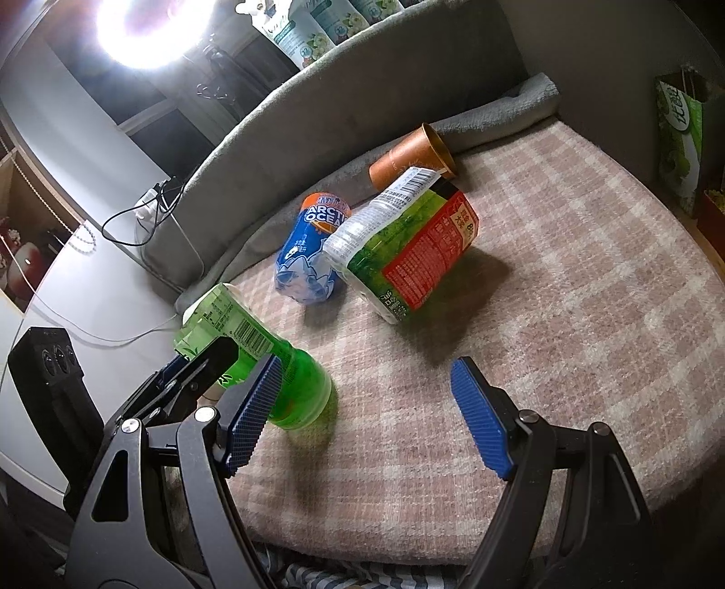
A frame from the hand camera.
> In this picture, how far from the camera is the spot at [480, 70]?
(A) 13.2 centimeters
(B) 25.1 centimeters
B
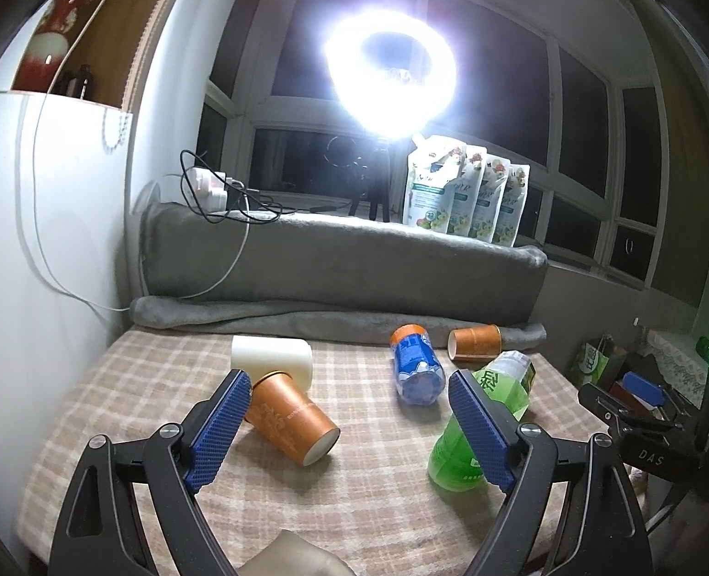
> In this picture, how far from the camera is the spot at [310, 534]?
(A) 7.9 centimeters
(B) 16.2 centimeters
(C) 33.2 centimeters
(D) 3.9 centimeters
B
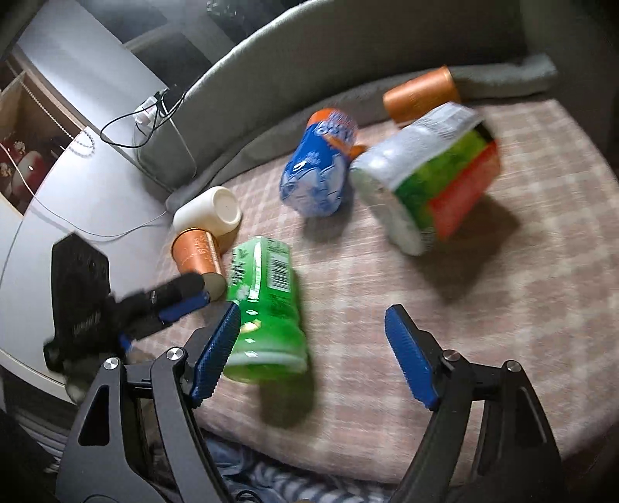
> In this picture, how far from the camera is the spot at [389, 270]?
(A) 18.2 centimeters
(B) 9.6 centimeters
A
